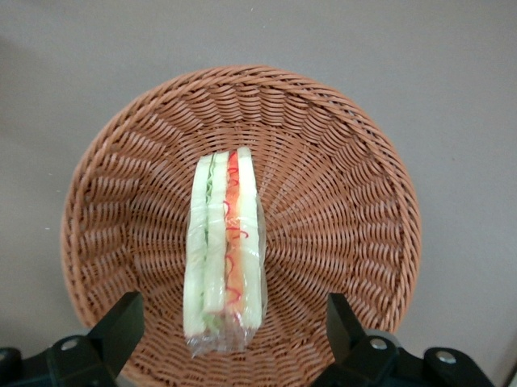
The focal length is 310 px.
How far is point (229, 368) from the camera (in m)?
0.292
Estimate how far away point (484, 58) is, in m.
0.303
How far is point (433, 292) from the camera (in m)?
0.322
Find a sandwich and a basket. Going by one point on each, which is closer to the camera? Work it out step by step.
Sandwich: pixel (224, 258), depth ~ 19.8 cm
Basket: pixel (347, 201), depth ~ 29.7 cm
Depths: 19.8 < 29.7
Closer: sandwich
